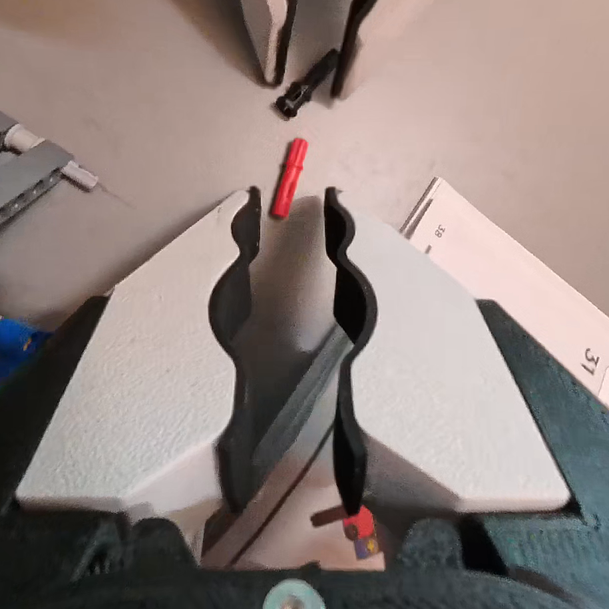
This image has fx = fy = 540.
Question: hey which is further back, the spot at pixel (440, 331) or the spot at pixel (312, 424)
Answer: the spot at pixel (312, 424)

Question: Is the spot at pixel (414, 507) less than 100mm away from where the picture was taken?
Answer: yep

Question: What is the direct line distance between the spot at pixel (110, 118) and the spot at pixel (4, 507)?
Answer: 110mm

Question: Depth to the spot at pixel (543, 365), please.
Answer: 84mm

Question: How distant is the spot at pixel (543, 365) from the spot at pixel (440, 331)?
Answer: 16mm

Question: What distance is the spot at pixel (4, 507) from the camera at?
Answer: 65mm

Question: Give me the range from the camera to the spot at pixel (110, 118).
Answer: 143mm

